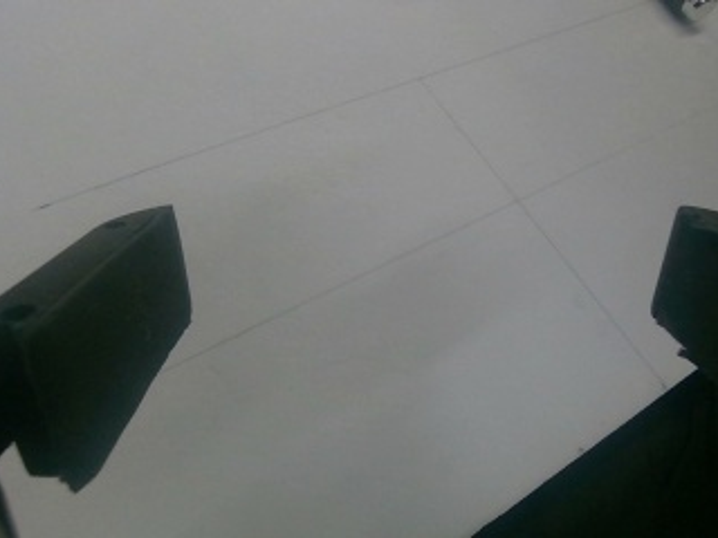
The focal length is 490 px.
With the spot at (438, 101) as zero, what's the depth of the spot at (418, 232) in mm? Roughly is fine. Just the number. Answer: -39
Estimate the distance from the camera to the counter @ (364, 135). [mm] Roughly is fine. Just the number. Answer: 249
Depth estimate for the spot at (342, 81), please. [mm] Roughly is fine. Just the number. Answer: 265
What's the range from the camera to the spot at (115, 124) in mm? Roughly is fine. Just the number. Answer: 241
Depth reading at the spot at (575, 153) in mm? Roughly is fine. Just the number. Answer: 255
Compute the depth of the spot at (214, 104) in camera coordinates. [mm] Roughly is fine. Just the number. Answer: 252
